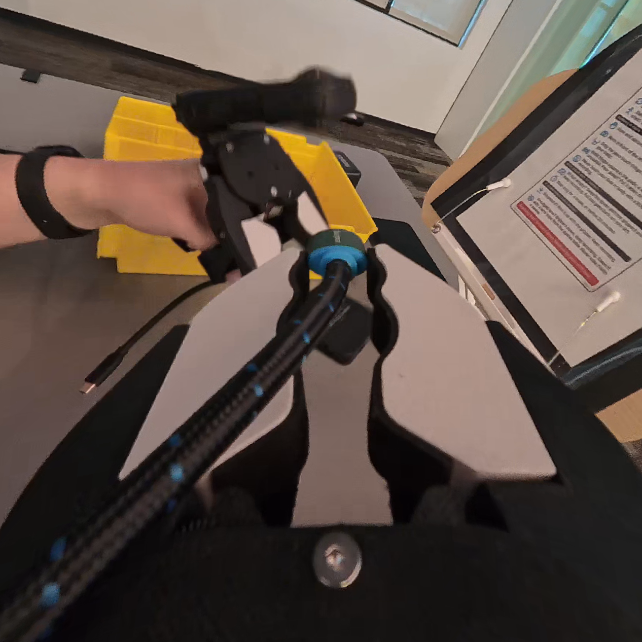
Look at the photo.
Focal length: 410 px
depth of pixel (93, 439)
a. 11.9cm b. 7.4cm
b
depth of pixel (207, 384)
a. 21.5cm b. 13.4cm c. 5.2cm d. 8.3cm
d
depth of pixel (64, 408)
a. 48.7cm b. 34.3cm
b
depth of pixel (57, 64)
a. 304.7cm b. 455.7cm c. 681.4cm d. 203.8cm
d
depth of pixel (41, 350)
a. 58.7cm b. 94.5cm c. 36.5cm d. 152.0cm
c
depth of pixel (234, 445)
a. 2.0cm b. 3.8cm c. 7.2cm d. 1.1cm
c
